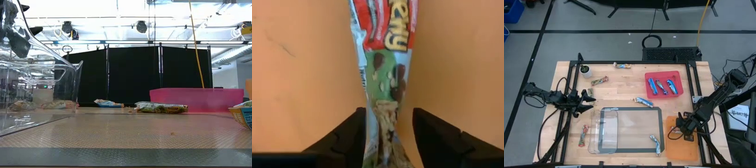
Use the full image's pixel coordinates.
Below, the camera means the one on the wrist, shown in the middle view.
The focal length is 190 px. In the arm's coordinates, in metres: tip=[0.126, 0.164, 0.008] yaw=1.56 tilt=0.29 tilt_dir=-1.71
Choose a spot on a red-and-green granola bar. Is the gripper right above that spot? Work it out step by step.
Red-and-green granola bar: pixel (385, 31)
Going straight down, the gripper lands at: (390, 114)
Gap right in the image: about -0.001 m
Gap up in the image: about 0.048 m
Image right, in the arm's axes = (cos(yaw), sin(yaw)) = (cos(1.56), sin(1.56)) = (0.011, 1.000)
Image up, in the arm's axes = (-sin(yaw), cos(yaw)) = (-1.000, 0.011)
Move = gap right * image right + gap up * image up = -0.001 * (0.011, 1.000) + 0.048 * (-1.000, 0.011) = (-0.048, 0.000) m
New position = tip + move = (0.126, 0.164) + (-0.048, 0.000) = (0.078, 0.164) m
Length of the move = sqrt((-0.048)^2 + 0.000^2) = 0.048 m
Lined up (within 0.02 m)? 0.048 >= 0.02, so no
